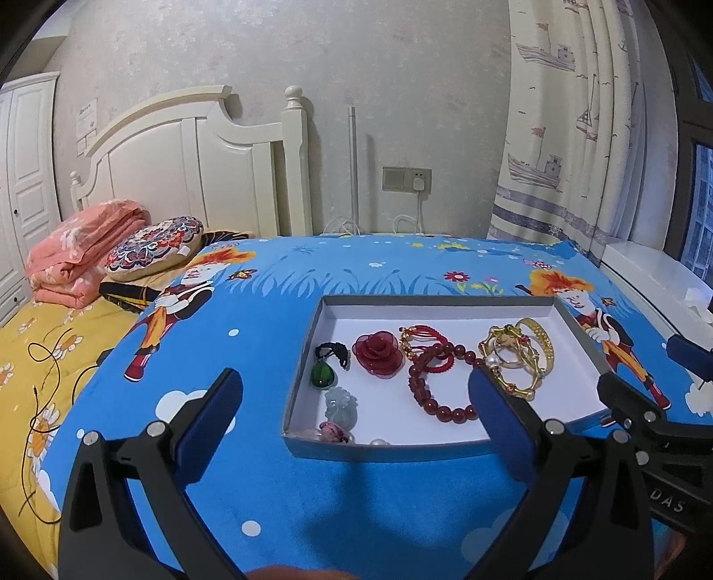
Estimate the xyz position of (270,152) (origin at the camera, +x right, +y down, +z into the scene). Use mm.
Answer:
(-297, -494, 840)

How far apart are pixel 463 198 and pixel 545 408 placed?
2.956 feet

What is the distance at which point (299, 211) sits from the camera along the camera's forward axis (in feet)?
3.091

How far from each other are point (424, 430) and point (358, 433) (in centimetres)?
5.0

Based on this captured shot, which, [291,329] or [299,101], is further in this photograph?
[299,101]

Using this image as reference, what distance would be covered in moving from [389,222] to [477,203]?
353 mm

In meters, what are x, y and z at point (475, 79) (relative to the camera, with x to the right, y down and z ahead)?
(0.425, -0.762, 0.687)

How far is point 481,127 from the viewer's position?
78.1 cm

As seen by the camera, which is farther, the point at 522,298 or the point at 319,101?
the point at 319,101

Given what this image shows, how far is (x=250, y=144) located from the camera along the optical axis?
0.831 m

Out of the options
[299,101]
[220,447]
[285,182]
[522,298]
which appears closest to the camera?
[220,447]

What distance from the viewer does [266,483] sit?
0.151 metres

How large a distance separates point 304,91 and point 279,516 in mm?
1074

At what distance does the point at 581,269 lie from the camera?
0.414 m

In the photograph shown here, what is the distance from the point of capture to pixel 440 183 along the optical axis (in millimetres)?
907

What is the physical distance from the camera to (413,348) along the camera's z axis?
10.16 inches

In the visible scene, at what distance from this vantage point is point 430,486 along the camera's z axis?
0.487 feet

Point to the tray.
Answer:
(308, 330)
